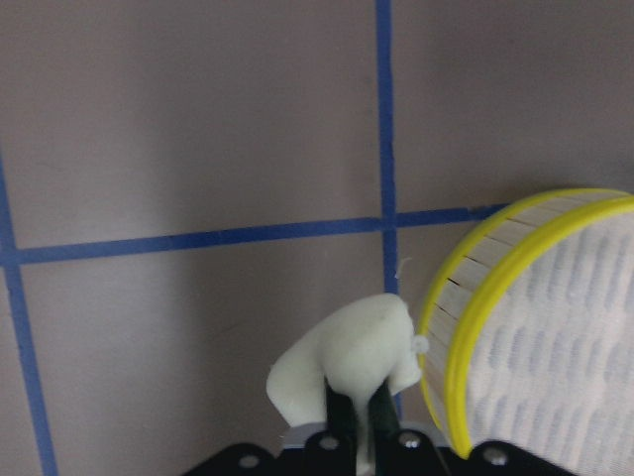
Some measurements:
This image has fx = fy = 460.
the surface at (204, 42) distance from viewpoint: 28 cm
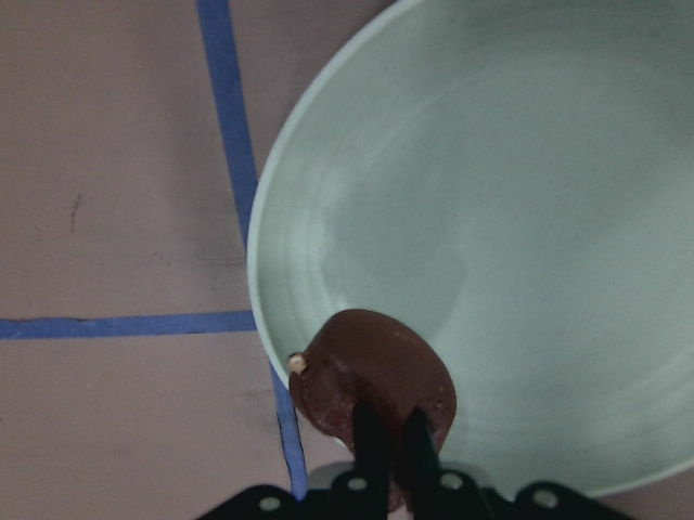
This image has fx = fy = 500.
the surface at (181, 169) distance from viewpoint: 18 cm
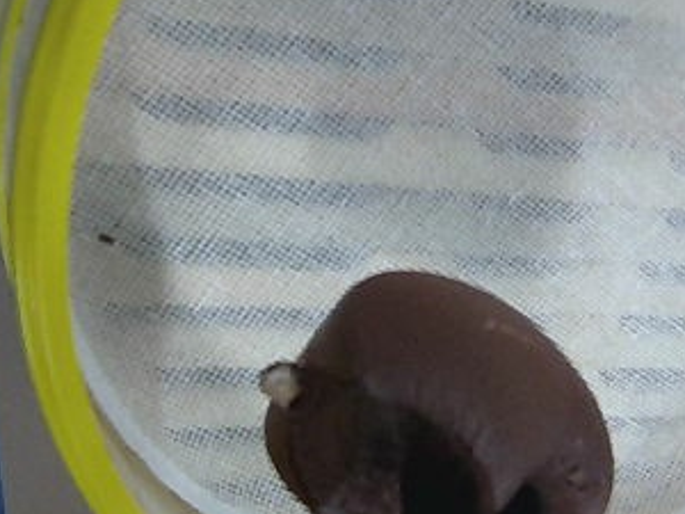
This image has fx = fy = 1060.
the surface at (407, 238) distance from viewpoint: 22 cm
